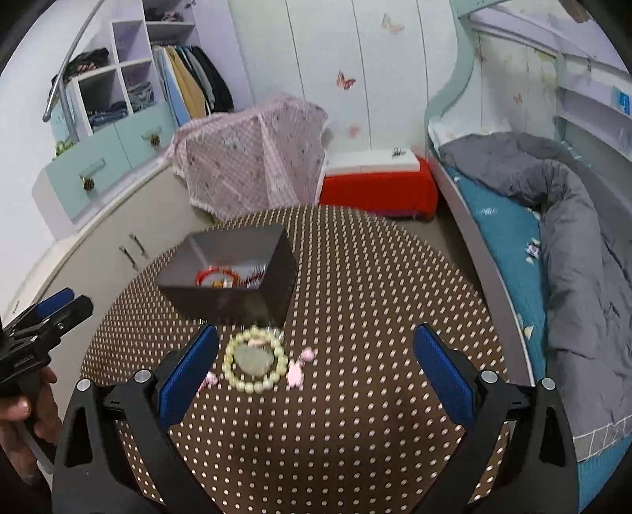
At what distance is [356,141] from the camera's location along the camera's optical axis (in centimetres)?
147.5

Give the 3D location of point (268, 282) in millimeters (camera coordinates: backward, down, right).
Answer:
(-217, 23, -43)

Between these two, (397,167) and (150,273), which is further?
(397,167)

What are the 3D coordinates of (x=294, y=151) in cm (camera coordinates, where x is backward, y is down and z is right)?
(-110.1, -51.3, -9.8)

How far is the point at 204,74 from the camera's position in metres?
1.01

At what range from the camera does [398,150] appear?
1.39m

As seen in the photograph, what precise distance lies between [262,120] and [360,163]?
69.3 centimetres

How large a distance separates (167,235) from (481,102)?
1.94 metres

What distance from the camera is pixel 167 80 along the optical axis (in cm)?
81.5

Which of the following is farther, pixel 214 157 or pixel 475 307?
pixel 214 157

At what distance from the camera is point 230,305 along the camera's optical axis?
0.23m

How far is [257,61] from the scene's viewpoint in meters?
1.15

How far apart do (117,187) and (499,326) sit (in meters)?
1.44

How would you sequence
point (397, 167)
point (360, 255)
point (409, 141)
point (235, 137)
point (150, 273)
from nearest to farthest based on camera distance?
point (360, 255), point (150, 273), point (235, 137), point (397, 167), point (409, 141)

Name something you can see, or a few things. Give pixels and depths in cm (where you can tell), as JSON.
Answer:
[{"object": "bead bracelet", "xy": [255, 359]}, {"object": "bed", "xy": [501, 245], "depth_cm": 62.0}, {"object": "bunched grey duvet", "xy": [584, 237]}]

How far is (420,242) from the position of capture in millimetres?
300

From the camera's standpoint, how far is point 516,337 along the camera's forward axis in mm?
445

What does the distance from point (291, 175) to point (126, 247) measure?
0.75 meters
